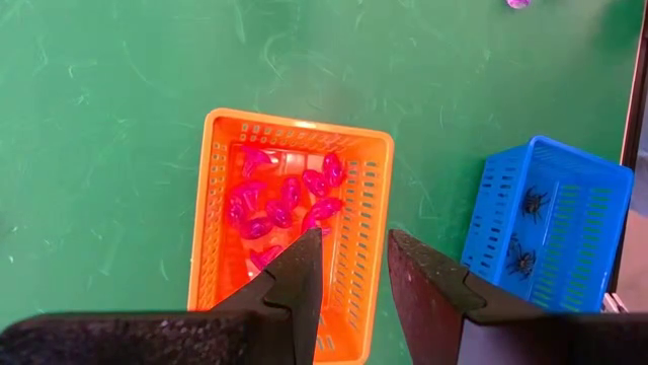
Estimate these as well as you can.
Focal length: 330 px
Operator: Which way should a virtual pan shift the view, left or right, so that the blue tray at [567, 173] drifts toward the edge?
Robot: Left
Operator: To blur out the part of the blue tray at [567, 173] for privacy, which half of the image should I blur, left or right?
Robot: Right
